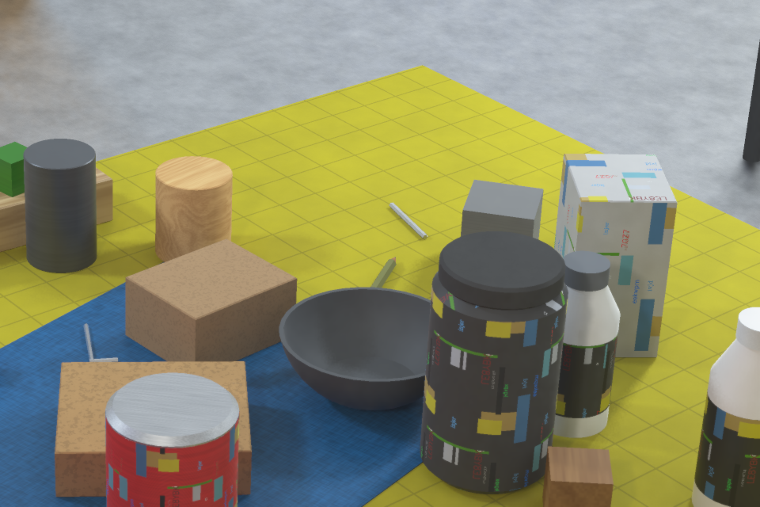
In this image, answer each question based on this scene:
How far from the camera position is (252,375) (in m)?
1.40

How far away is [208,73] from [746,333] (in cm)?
222.8

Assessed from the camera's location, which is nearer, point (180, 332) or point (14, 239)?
point (180, 332)

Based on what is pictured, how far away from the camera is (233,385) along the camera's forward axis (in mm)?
1320

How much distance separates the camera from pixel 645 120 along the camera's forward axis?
10.803 feet

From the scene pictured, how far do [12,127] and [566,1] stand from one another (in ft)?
3.61

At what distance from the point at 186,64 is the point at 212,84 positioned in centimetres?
8.9

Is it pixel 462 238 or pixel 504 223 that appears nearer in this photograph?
pixel 462 238

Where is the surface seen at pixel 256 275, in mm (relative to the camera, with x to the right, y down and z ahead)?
(-85, 15, 1421)

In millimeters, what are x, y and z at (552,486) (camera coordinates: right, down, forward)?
(103, 138, 1239)

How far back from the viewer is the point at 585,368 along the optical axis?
1.32 metres

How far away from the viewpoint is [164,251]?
1.52 metres

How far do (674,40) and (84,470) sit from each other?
249.8cm

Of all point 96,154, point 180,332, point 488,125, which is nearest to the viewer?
point 180,332

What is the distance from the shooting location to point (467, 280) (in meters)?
1.22

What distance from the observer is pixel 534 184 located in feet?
5.51

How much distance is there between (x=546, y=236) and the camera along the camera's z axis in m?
1.60
